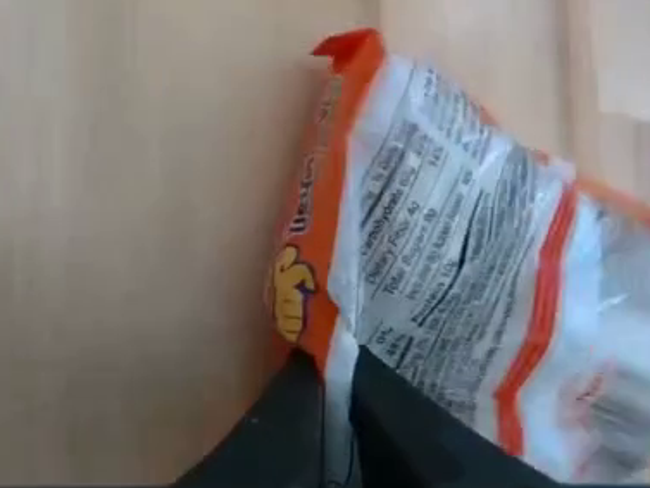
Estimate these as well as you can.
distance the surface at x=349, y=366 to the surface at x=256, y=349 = 4 centimeters.
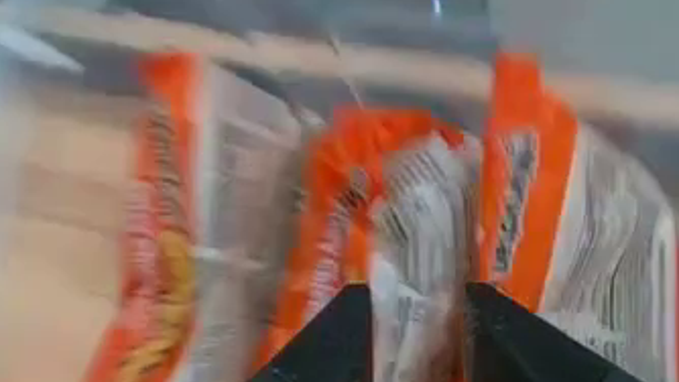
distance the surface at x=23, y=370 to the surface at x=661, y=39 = 32 centimeters.
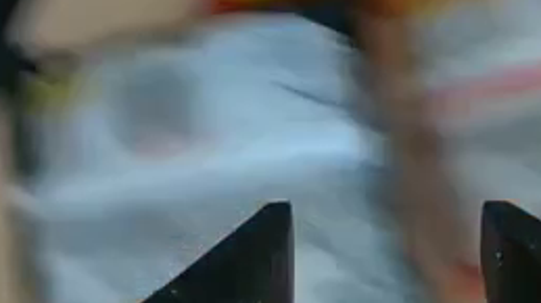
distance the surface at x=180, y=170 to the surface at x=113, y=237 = 3 centimeters.
